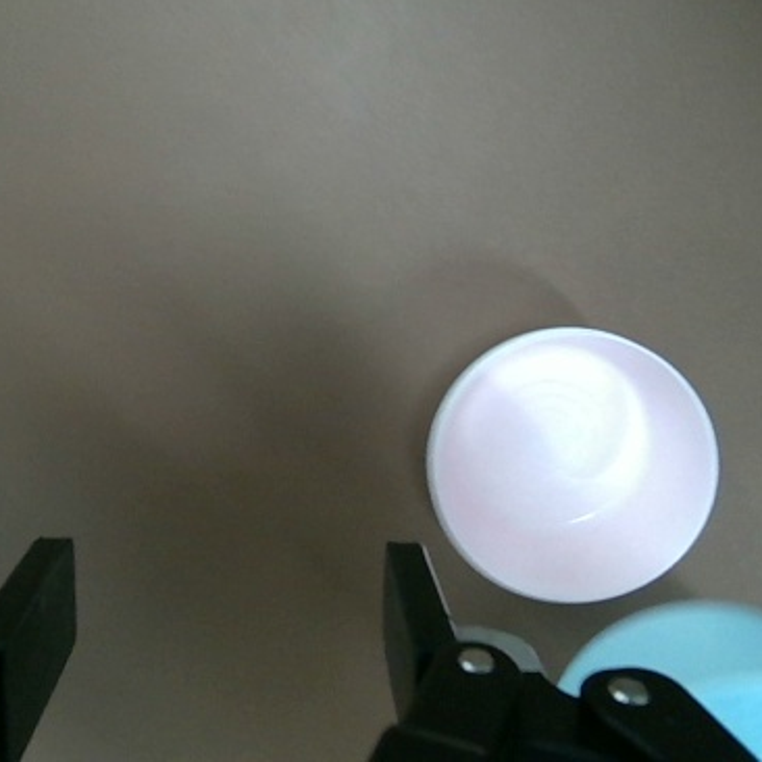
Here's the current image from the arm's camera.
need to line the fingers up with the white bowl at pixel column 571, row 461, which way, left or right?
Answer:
Right
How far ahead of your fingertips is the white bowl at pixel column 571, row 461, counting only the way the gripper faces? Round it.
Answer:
20 centimeters
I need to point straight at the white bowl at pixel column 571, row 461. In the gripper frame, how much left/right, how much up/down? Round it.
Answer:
Right by 14 centimeters, down by 4 centimeters
